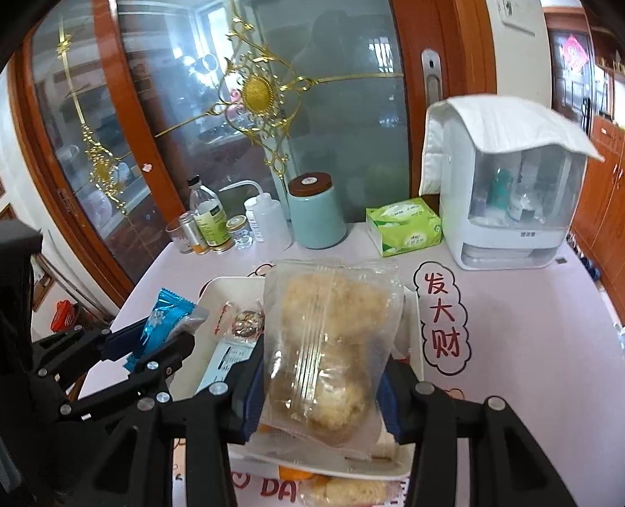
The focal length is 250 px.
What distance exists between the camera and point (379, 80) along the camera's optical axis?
0.394 m

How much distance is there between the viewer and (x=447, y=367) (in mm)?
282

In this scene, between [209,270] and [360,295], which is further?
[209,270]

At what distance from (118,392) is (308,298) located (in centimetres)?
10.7

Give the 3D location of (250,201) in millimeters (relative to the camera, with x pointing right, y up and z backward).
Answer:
(-138, 117, -549)

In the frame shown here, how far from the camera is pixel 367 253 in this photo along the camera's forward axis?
0.489 m

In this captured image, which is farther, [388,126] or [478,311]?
[388,126]

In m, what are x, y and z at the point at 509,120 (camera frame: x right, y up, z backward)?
(0.256, 0.186, -0.223)

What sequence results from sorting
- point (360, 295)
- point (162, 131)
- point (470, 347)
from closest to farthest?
point (360, 295) → point (470, 347) → point (162, 131)

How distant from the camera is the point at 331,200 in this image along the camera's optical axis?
47.4 cm

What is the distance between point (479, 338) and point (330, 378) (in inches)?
13.09

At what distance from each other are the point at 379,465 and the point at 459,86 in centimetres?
60.7

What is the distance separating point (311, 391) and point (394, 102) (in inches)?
20.27

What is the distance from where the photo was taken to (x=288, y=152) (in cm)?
52.9

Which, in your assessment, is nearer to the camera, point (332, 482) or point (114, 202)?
point (332, 482)

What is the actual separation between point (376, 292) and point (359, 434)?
5.9 centimetres

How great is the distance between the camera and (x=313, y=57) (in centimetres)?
38.0

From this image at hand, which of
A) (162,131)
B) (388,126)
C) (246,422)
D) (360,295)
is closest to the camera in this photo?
(246,422)

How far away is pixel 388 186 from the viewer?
0.549 metres

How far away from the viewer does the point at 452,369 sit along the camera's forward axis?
0.910 ft

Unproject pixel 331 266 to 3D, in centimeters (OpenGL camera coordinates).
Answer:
(0.8, -0.6, -10.8)

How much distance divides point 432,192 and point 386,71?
263 mm

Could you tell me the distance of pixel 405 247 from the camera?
0.453 m
